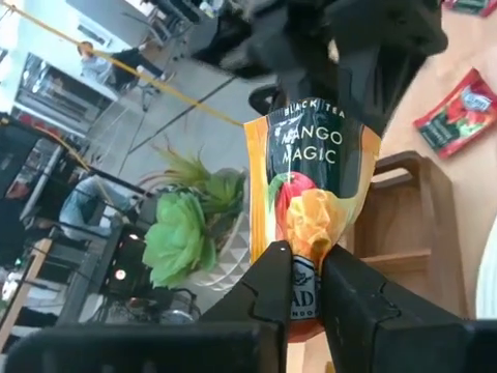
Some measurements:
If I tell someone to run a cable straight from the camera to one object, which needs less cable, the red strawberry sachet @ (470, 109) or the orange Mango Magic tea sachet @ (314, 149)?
the orange Mango Magic tea sachet
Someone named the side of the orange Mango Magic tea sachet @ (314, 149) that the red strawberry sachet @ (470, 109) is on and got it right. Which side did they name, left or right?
right
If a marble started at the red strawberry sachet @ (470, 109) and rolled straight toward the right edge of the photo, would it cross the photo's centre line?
no
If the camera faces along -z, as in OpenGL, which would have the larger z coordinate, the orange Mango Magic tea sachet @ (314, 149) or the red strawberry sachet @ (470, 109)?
the orange Mango Magic tea sachet
